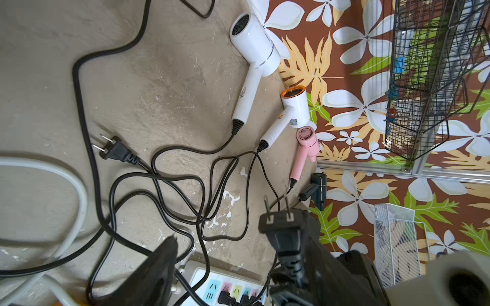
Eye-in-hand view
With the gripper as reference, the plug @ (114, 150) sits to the left.
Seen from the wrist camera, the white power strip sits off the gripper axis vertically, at 334 millimeters down.
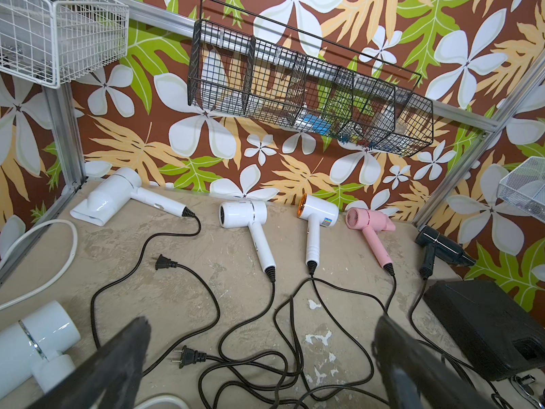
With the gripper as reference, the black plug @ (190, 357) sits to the left.
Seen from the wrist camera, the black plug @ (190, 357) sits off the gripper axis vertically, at 276 millimeters down.
